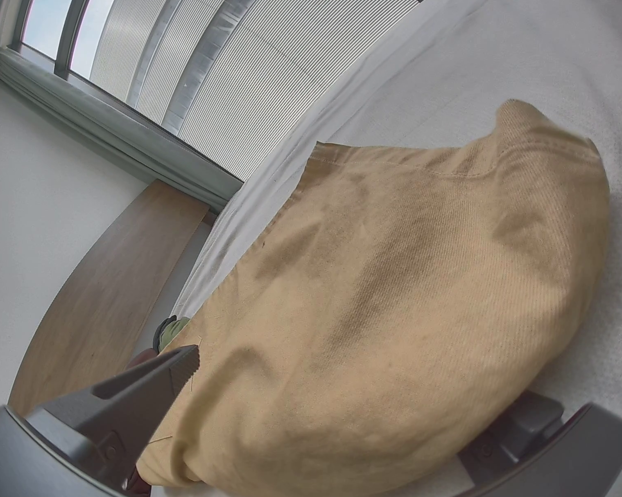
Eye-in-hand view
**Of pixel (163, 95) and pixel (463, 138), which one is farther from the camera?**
Of pixel (463, 138) and pixel (163, 95), the more distant from the viewpoint is pixel (163, 95).

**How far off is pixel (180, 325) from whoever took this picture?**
The distance from the camera to pixel (180, 325) comes out to 14.1 inches.

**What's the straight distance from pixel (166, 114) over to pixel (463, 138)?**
From pixel (166, 114) to pixel (463, 138) it is 55.4 inches.

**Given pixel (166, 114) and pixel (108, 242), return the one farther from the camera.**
Of pixel (166, 114) and pixel (108, 242), the one sitting further away is pixel (166, 114).

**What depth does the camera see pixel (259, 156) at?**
The distance from the camera to pixel (259, 156) is 42.5 inches.

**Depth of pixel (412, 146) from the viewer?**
The estimated depth of pixel (412, 146) from the camera is 5.3 inches.

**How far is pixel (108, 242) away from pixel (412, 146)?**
The Euclidean distance from pixel (108, 242) to pixel (412, 146) measures 45.6 inches.

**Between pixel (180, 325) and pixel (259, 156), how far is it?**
From pixel (259, 156) to pixel (180, 325) it is 38.4 inches.

